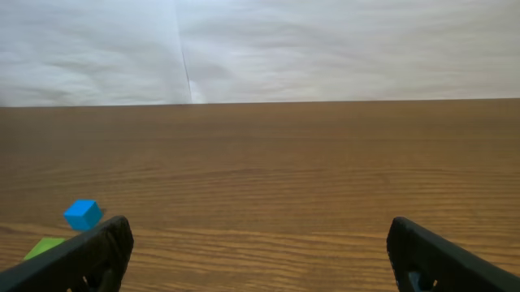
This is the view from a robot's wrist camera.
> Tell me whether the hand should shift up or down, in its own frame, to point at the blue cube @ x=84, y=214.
down
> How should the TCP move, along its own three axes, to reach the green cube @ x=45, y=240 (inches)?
9.2in left, 5.8in down, 5.0in forward
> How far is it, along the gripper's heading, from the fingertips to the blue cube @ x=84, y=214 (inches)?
6.6in
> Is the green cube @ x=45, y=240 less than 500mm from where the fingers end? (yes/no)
yes
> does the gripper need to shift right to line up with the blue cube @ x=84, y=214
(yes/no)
no
